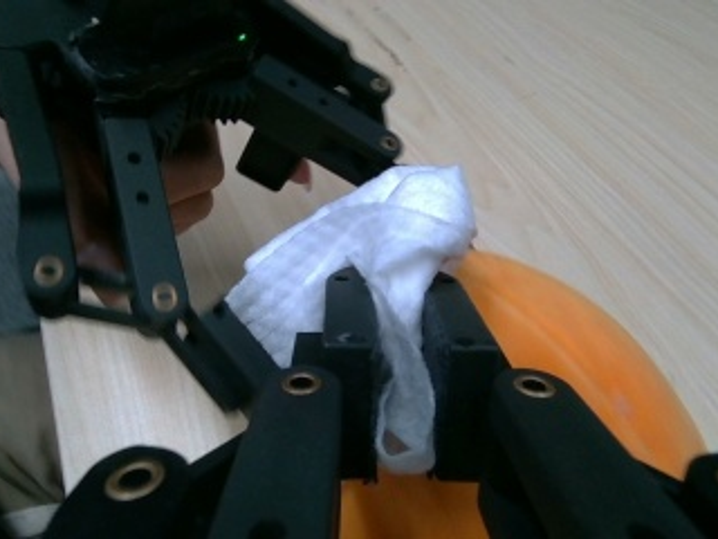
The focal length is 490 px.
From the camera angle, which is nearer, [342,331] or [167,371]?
[342,331]

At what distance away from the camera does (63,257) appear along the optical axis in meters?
0.100

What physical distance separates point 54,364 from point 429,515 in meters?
0.192

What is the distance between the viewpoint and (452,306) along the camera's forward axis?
3.38 inches

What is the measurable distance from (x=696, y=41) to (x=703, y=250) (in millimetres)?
235

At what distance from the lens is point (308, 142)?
0.150 m

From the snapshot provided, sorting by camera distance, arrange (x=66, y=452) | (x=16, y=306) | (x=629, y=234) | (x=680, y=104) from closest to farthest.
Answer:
(x=66, y=452) → (x=629, y=234) → (x=680, y=104) → (x=16, y=306)

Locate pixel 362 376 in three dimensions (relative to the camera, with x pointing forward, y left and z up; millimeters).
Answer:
(71, 0, -16)

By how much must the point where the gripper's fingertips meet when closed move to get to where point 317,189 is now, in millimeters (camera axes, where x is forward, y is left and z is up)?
(171, 29, 53)

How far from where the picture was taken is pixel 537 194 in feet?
0.950

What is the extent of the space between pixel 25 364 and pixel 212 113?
23.4cm

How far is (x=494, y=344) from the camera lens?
7.4cm

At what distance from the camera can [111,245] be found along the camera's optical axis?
127 millimetres

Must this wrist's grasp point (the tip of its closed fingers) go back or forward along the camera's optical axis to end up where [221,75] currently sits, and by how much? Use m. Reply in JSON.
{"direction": "forward", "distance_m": 0.024}

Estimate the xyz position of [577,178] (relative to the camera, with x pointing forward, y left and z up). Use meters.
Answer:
(0.300, -0.132, 0.055)

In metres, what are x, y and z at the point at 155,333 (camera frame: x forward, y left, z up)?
(0.108, 0.046, -0.014)

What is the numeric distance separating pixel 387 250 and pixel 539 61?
350 millimetres

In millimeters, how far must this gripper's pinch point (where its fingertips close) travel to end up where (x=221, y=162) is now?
89

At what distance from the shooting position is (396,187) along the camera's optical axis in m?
0.113

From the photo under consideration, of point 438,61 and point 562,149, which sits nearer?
point 562,149

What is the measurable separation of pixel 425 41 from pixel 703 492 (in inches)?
15.24

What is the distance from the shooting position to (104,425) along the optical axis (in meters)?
0.196

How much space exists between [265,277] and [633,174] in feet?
0.957

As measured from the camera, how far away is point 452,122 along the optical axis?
1.069 feet

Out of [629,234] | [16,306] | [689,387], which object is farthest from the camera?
[16,306]

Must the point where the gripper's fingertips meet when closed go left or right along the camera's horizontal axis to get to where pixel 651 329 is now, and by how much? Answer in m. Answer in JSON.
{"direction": "right", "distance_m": 0.137}

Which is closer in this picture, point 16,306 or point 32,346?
point 32,346
